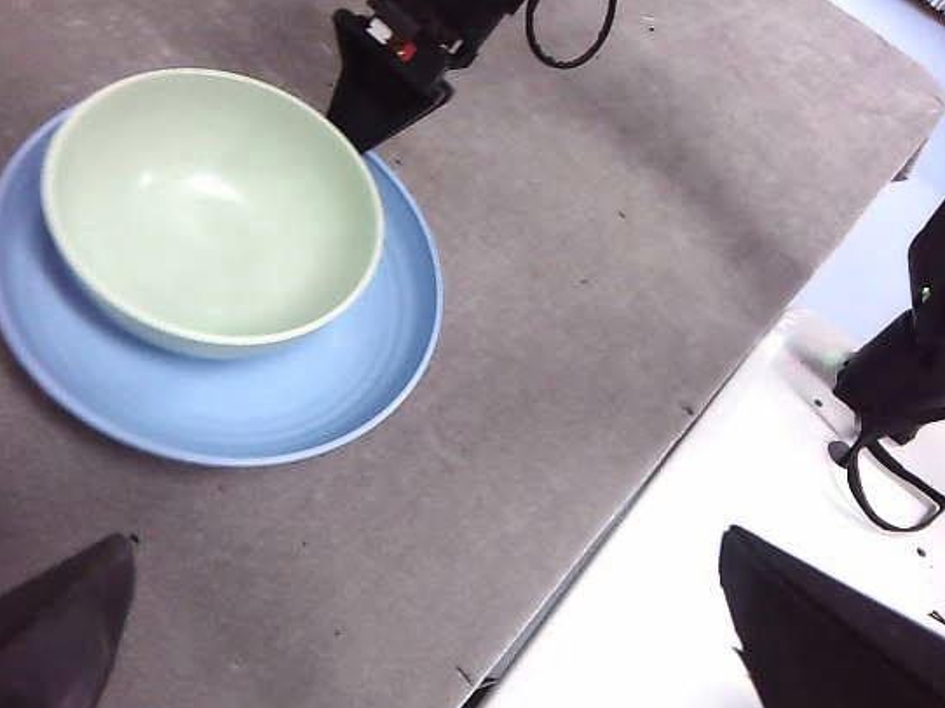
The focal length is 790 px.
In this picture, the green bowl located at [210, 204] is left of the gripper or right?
left
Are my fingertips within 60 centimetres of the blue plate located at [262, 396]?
yep
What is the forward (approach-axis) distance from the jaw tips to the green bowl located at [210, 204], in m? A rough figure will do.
0.32 metres
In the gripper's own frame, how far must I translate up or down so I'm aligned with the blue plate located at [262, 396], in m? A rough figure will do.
down: 0.08 metres
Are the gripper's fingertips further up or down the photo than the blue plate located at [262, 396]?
down
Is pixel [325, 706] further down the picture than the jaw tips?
yep
